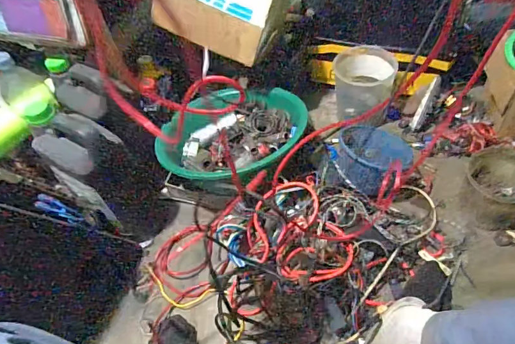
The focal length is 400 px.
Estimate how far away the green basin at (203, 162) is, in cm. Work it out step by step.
Edges: (155, 139), (301, 136)
Actual span: about 35.8 cm
Apparent span = sqrt((301 - 155)^2 + (139 - 136)^2) = 146 px
Depth = focal length * actual span / apparent span = 400 * 35.8 / 146 = 98.1 cm
